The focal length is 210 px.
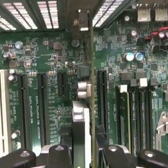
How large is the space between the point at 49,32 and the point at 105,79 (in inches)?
3.03

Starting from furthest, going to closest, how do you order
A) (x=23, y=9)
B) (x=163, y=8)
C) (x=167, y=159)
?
(x=163, y=8) > (x=23, y=9) > (x=167, y=159)

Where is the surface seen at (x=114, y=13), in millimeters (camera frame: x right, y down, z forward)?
(23, -54, 158)

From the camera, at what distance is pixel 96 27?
210 mm

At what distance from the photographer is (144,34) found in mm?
222

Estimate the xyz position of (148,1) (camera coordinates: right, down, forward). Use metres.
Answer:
(0.060, -0.078, 0.192)

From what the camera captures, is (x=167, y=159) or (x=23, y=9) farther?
(x=23, y=9)

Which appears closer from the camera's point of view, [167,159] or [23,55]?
[167,159]

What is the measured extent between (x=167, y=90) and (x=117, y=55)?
67 millimetres

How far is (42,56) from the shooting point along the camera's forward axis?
0.701 feet

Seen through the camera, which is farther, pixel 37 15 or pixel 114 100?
pixel 114 100

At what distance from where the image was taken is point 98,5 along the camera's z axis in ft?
0.434

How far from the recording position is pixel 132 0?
0.422ft

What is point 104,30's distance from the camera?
0.218 meters

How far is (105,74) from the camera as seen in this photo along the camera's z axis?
215 mm

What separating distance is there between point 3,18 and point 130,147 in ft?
0.534

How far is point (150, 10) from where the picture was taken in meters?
0.210

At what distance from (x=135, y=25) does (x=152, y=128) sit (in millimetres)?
112

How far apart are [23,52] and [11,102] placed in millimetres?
54

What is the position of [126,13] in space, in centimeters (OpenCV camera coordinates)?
(4.4, -7.3, 21.1)

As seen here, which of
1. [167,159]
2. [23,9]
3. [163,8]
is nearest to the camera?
[167,159]

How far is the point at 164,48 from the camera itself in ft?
0.703

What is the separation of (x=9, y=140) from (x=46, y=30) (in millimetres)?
118
